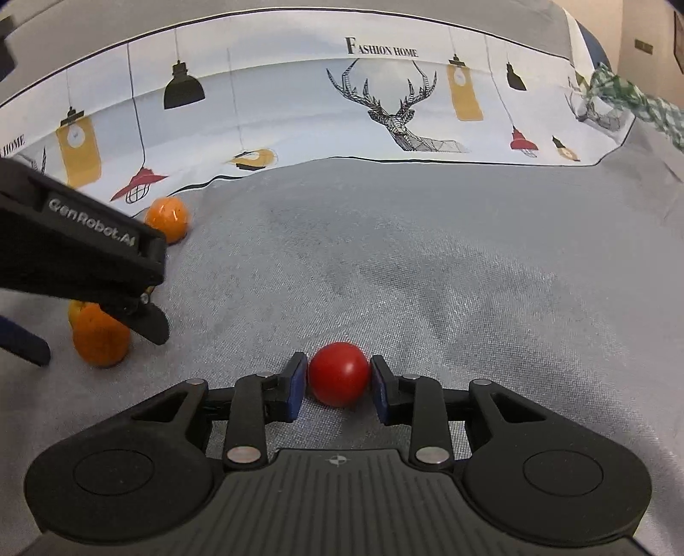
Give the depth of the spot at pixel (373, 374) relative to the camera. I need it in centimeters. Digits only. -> 12.1
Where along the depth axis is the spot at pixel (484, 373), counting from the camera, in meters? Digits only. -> 0.151
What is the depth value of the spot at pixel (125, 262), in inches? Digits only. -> 3.0
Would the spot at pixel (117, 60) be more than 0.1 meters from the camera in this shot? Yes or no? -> yes
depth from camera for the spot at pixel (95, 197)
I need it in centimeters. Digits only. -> 29.5
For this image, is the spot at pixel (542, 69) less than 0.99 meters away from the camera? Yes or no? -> yes
